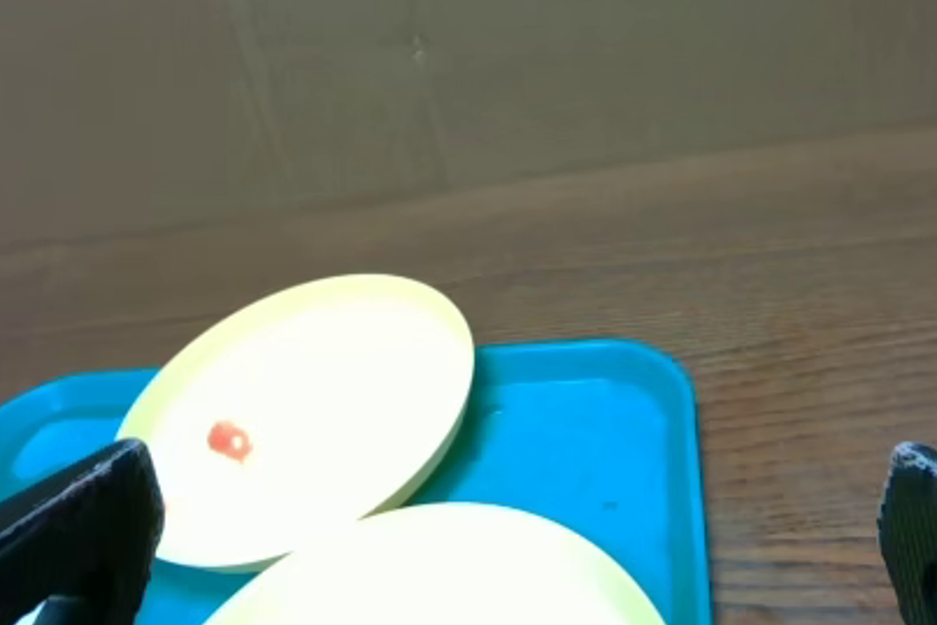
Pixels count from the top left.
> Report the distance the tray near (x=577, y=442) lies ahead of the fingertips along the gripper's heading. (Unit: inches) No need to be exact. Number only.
8
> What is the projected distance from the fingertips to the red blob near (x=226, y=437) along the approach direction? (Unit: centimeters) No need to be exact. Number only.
23
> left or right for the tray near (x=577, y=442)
right
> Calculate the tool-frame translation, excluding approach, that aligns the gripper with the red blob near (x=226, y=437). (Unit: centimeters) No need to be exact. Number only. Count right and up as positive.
-15, -20
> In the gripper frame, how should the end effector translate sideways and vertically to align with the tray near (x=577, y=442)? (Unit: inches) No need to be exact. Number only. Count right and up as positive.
1, -7
